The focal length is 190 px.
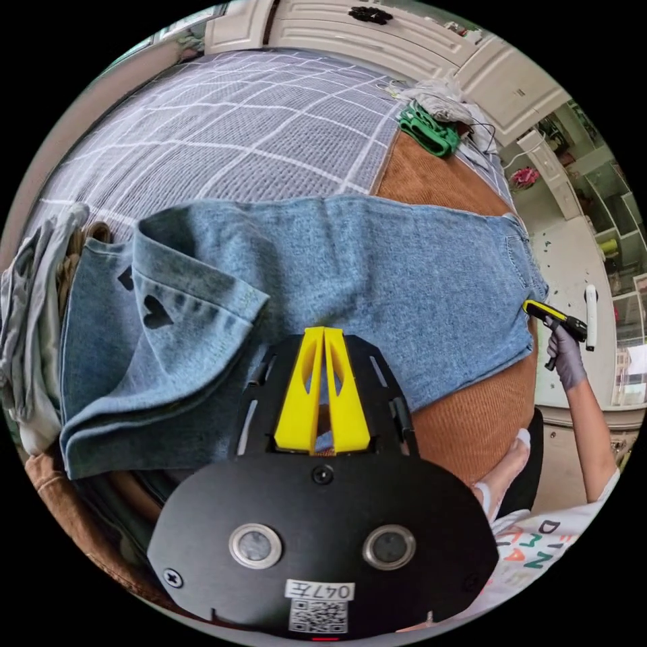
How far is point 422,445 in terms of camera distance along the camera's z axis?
0.399 meters

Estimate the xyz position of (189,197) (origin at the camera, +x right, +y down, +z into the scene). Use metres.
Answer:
(-0.334, -0.320, 0.326)

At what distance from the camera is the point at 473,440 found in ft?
1.429

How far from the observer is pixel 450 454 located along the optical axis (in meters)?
0.414

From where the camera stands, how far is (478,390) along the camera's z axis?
456 mm

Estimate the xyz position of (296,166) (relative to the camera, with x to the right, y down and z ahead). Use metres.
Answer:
(-0.081, -0.441, 0.404)

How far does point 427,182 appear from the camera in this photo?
1.687ft

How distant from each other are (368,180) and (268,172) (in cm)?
28.5

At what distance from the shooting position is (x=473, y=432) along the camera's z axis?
43.8cm

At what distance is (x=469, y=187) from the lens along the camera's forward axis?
600mm

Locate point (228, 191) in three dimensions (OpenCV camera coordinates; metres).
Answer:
(-0.235, -0.328, 0.350)

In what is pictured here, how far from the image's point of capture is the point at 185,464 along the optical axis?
231 millimetres

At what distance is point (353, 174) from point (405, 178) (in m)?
0.200

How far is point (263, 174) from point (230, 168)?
0.339ft

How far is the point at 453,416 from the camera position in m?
0.428
